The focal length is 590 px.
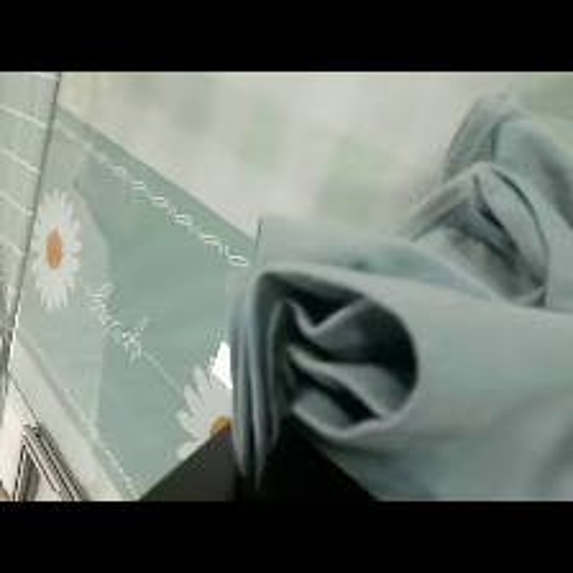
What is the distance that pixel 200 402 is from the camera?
436mm

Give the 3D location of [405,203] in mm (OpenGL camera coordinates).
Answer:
(78, 57, -292)

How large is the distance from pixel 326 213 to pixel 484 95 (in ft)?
0.334

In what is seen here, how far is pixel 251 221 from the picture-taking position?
1.252ft

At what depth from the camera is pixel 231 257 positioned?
0.400 metres

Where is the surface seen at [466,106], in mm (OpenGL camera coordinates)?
(99, 97, -267)

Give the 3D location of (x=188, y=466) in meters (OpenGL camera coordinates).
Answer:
(-0.016, -0.038, -0.151)

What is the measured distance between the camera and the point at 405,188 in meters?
0.293

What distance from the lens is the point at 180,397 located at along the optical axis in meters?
0.456

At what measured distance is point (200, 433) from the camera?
0.438 metres

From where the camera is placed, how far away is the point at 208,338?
425 millimetres

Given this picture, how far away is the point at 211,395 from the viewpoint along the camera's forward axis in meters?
0.425

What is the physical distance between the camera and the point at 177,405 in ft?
1.507
